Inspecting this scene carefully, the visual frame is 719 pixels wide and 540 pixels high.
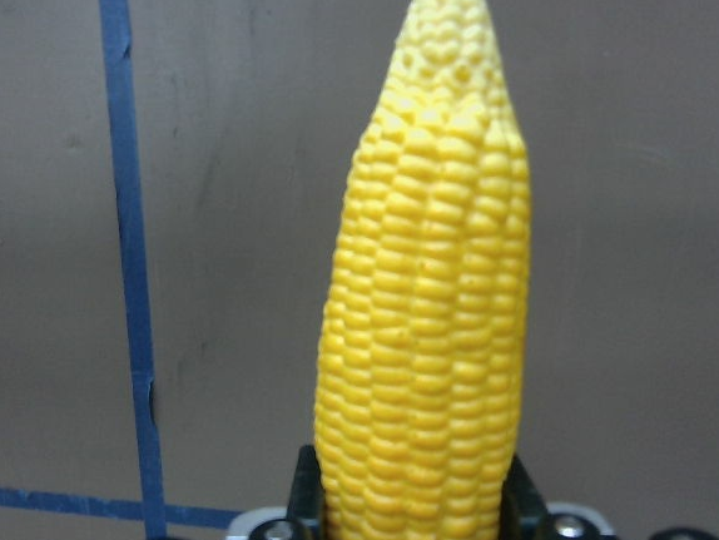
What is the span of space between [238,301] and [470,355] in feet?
0.408

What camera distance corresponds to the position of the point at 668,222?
7.69 inches

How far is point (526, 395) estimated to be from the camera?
0.216m

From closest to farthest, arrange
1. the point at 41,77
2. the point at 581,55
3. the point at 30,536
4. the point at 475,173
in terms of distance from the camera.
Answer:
the point at 475,173 → the point at 581,55 → the point at 41,77 → the point at 30,536

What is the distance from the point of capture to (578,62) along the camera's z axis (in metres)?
0.186

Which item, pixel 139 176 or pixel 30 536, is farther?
pixel 30 536

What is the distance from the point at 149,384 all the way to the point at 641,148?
0.664 ft

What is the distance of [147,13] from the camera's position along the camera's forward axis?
0.650 feet

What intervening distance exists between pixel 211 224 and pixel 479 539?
0.463ft

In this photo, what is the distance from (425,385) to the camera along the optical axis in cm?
11.7

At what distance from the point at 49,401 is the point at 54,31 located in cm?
14.6

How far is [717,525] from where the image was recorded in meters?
0.221

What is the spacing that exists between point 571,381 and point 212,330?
0.137m

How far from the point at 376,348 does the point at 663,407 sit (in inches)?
5.80

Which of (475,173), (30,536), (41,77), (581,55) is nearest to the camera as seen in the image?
(475,173)

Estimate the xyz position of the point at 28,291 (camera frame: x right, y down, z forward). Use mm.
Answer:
(-131, 8, 230)

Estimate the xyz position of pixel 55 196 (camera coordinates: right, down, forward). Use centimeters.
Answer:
(-11.5, -2.8, 21.9)

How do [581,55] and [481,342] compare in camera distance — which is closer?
[481,342]

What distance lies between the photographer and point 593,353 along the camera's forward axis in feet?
0.688

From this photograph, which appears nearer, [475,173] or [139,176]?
[475,173]

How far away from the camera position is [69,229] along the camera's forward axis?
0.221 m

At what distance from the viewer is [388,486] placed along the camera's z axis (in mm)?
122

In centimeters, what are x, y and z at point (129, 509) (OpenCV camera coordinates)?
(-9.9, 10.3, 25.0)
